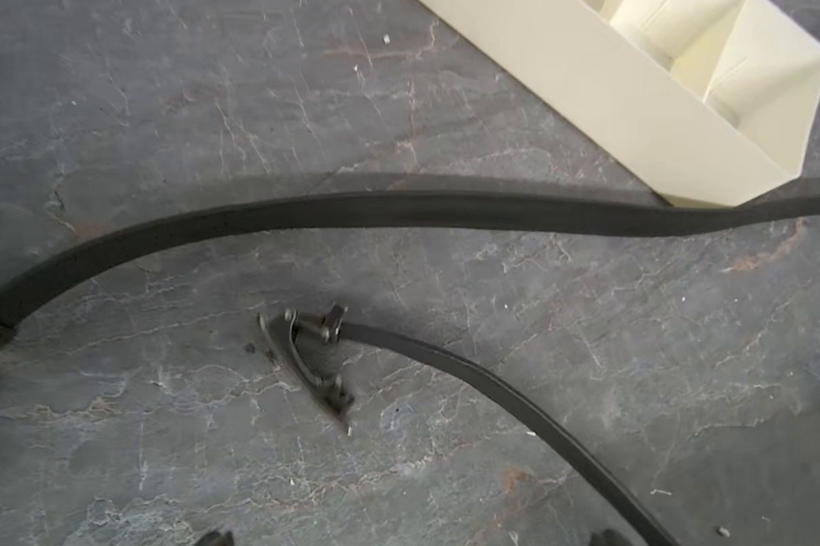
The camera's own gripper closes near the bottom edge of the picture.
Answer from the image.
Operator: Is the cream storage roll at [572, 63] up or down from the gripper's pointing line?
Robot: up
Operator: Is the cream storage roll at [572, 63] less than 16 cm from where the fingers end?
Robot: No.
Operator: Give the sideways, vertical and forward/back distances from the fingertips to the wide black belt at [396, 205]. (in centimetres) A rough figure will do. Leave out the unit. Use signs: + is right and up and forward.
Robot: -1, +1, +20
